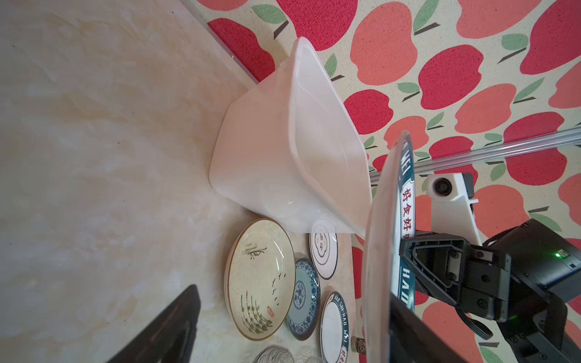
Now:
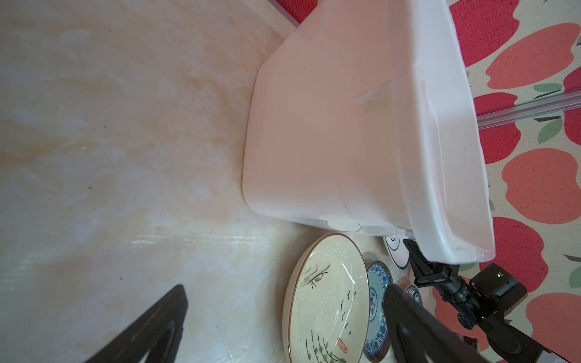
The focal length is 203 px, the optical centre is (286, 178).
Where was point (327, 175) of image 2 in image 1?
[260, 152]
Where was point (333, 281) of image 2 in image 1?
[268, 260]
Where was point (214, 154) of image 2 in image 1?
[193, 147]
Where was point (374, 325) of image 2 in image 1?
[301, 313]
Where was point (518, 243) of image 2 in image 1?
hidden
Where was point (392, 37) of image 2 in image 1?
[286, 94]
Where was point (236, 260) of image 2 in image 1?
[197, 218]
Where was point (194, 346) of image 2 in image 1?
[161, 264]
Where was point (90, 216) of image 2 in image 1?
[115, 158]
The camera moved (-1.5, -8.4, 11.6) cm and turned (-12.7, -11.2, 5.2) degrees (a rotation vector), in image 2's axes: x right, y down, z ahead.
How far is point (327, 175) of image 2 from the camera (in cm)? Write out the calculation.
In image 1: (260, 152)
Lens distortion: small
Corrected for the turn = (260, 152) rotated by (12.7, 11.2, -5.2) degrees = (295, 105)
Shift in y = 105 - 175 = -70 px
Pixels from centre = 105 - 178 = -73 px
Depth = (focal length * move down - pixels from centre * move ahead) / shift = (203 * (-8.4) - (-73) * 11.6) / (-70) = (-1705.2 - (-846.8)) / (-70) = -858.4 / (-70) = 12.3 cm
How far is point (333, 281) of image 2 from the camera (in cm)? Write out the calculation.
In image 1: (268, 260)
Lens distortion: small, but non-square pixels can throw off triangulation
Depth by eye ~ 30.0 cm
